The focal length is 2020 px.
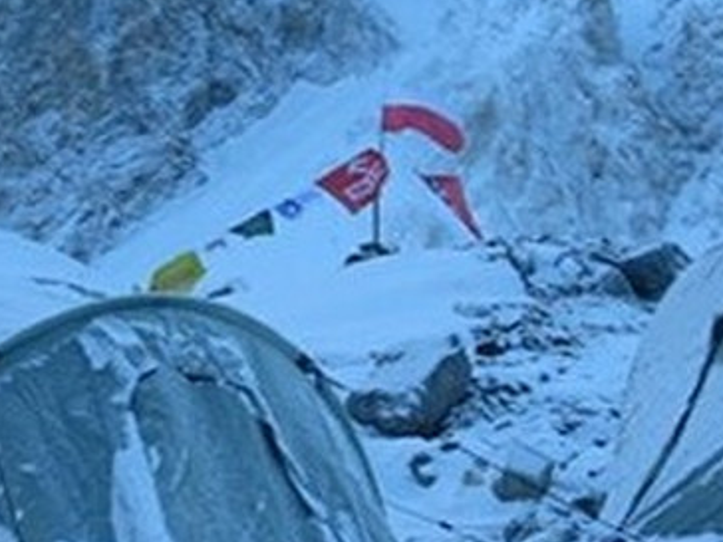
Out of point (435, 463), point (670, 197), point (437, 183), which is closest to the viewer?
point (435, 463)

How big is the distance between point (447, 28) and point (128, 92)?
8883 mm

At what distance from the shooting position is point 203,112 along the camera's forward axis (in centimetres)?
5316

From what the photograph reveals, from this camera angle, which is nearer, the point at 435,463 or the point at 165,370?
the point at 165,370

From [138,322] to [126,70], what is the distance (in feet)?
153

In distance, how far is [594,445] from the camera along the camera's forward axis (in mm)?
13637

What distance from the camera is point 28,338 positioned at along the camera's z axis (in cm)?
722

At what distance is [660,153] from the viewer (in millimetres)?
50126

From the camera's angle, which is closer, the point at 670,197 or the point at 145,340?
the point at 145,340

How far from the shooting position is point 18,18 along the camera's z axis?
175 feet

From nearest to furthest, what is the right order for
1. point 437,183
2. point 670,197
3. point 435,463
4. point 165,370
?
point 165,370, point 435,463, point 437,183, point 670,197

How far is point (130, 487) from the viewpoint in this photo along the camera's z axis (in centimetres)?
697

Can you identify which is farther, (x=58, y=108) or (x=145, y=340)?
(x=58, y=108)

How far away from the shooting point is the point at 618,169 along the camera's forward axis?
49.3 m

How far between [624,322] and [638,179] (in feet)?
101

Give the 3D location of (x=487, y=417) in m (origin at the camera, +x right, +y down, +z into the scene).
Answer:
(0.90, 1.05, 14.47)

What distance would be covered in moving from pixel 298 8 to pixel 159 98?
486 centimetres

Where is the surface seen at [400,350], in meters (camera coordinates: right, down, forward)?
(0.31, 0.64, 16.27)

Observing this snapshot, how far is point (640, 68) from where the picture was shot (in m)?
52.4

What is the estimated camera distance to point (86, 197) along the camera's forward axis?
50641 millimetres

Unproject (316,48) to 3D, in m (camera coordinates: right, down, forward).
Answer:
(-1.22, -6.02, 54.83)

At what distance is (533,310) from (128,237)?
31219 millimetres

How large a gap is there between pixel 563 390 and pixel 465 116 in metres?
35.2
